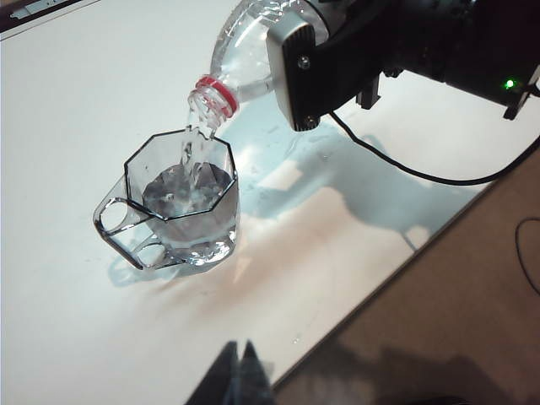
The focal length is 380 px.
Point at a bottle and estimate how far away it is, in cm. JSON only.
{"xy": [239, 78], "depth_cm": 25.8}
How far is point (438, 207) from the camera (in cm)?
37.9
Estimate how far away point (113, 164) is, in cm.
40.4
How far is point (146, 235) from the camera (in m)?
0.360
